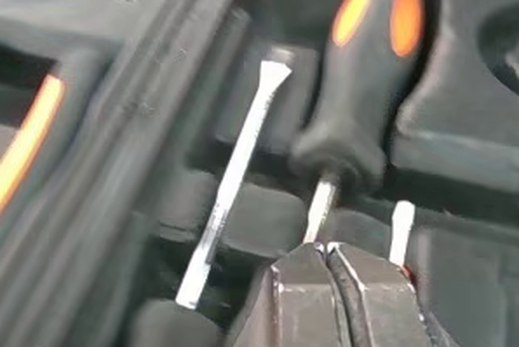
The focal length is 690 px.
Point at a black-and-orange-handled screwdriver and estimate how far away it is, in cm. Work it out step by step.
Pixel: (373, 42)
Endpoints: (318, 93), (390, 114)
Apparent size = √((390 - 318)² + (114 - 93)²) = 75 px
Real size ≈ 2.1 cm
Depth = focal length · real size / apparent size = 690 · 2.1 / 75 = 19.3 cm
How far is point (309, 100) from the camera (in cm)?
19.6
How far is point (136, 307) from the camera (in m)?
0.147
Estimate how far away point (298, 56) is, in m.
0.208
